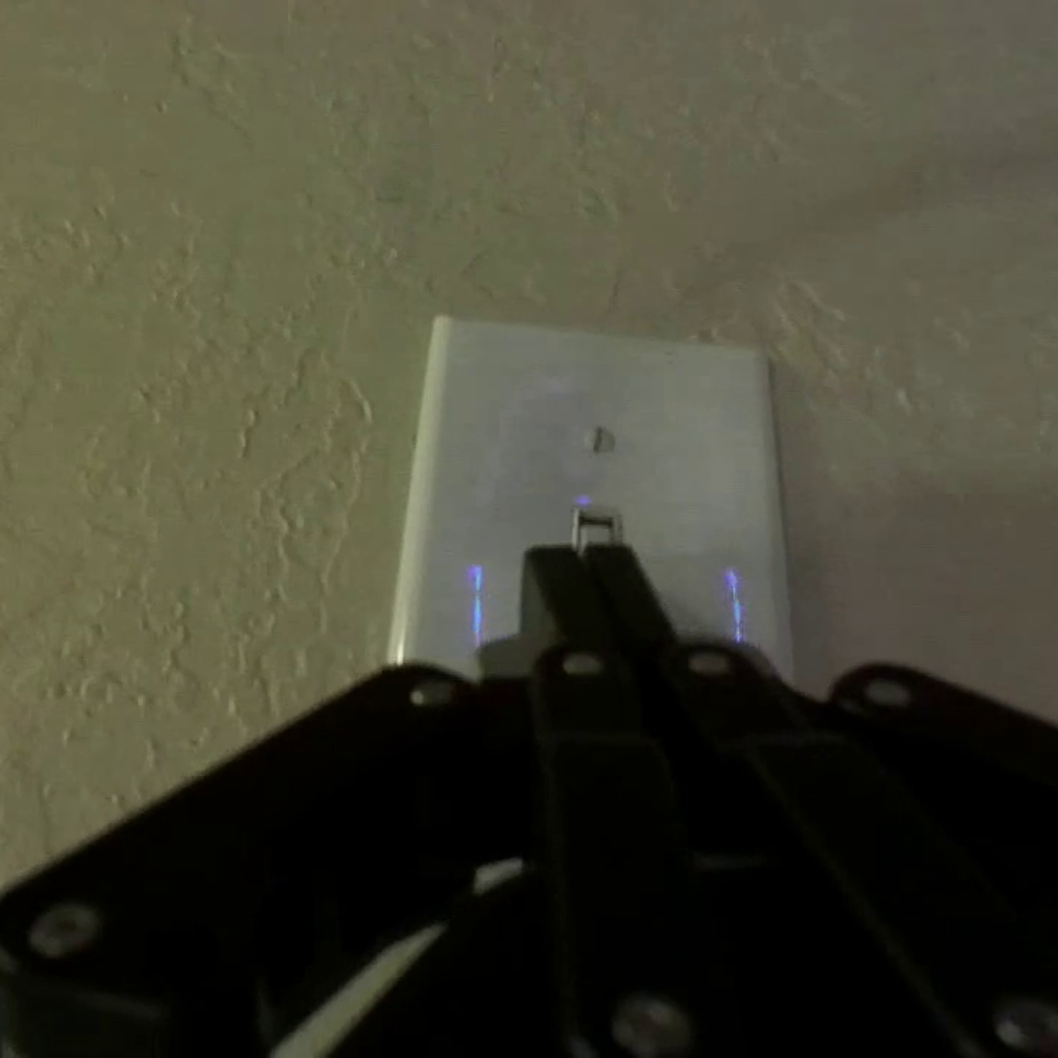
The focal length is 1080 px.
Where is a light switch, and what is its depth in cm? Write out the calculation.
Position in the image: (678, 426)
Opposite edges: (408, 489), (783, 525)
Size in the image = √((783 − 408)² + (525 − 489)²) = 377 px
True size ≈ 8.1 cm
Depth = focal length × true size / size in the image = 1080 × 8.1 / 377 = 23.2 cm
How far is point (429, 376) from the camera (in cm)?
25.1
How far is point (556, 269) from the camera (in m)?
0.27
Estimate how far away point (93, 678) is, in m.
0.21
